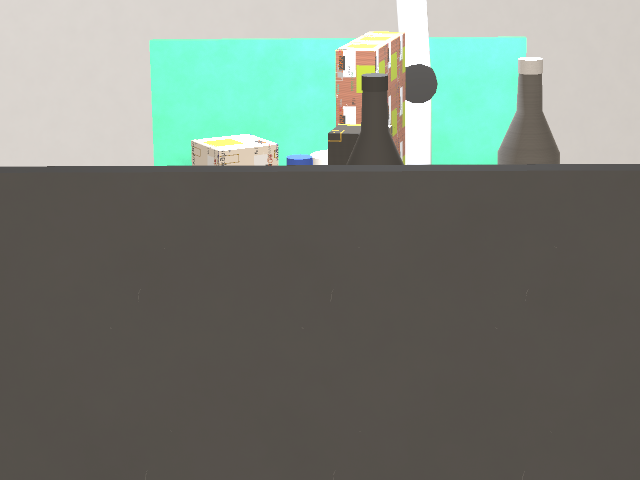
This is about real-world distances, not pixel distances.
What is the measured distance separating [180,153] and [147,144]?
284.5 centimetres

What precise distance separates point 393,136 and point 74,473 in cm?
133.1

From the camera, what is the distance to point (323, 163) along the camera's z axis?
2450mm

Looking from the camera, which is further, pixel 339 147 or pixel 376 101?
pixel 339 147

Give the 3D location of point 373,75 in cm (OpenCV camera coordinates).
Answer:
(6.0, -18.6, 184.1)

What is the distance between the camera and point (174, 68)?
2778 mm

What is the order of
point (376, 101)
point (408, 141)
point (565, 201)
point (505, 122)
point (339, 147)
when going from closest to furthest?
point (565, 201) < point (376, 101) < point (339, 147) < point (408, 141) < point (505, 122)

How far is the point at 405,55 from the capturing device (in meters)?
2.392

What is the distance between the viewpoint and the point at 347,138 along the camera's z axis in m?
2.106

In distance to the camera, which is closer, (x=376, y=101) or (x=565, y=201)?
(x=565, y=201)

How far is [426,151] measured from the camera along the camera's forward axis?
2484 millimetres

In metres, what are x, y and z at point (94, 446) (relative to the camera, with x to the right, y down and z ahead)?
(-0.147, 0.135, 1.063)

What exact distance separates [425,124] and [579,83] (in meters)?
3.660

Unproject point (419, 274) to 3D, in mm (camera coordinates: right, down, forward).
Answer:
(63, 22, 1026)

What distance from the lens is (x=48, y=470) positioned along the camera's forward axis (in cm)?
106.9

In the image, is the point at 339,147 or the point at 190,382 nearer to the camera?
the point at 190,382

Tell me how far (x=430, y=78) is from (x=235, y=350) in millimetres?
1450

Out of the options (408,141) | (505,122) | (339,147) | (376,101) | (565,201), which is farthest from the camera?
(505,122)

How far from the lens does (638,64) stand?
607.0 centimetres

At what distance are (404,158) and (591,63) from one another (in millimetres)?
3737

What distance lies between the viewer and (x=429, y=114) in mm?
2476

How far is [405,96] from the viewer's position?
7.897 feet

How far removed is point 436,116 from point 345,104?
0.588 meters
